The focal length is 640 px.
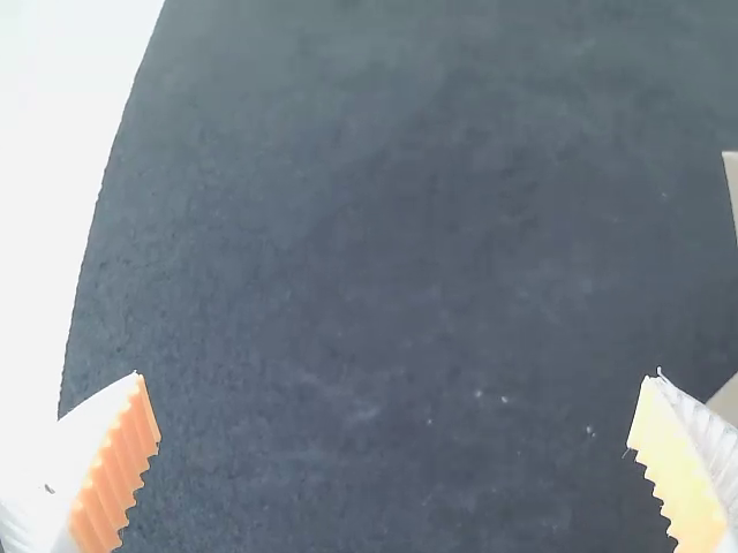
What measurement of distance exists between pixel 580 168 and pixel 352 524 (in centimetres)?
33.6

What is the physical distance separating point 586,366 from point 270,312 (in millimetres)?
216

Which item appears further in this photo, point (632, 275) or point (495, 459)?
point (632, 275)

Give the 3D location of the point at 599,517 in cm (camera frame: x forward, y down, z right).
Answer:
(35.1, 14.1, 12.4)

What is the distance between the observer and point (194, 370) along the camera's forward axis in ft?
1.32

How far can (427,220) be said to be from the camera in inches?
18.59

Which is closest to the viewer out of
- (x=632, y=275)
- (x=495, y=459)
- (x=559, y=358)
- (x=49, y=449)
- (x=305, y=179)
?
(x=49, y=449)

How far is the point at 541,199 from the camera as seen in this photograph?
486mm

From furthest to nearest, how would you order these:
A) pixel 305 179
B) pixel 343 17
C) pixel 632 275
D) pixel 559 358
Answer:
pixel 343 17 → pixel 305 179 → pixel 632 275 → pixel 559 358

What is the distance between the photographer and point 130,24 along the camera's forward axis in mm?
644

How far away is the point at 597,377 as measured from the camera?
1.322ft

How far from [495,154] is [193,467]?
0.34m

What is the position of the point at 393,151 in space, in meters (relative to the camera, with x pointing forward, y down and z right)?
(0.512, -0.112, -0.003)

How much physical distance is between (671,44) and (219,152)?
514 millimetres

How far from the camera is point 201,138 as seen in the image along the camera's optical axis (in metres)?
0.52

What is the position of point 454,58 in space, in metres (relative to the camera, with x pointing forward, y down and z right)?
(0.586, -0.225, 0.056)

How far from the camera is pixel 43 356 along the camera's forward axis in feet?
1.37

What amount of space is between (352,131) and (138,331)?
0.24 m

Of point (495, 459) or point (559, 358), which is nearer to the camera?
point (495, 459)

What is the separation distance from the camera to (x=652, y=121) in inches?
21.50

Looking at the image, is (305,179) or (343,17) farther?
(343,17)

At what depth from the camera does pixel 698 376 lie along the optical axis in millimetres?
402

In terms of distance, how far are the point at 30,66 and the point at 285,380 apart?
0.56 metres
